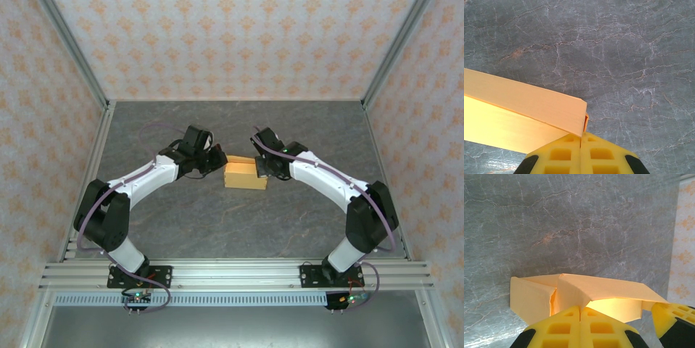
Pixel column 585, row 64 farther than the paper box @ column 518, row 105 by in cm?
Approx. 12.7 centimeters
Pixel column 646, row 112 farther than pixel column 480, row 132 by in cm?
Approx. 11.6 centimeters
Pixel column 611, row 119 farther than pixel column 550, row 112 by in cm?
Approx. 12.2 centimeters
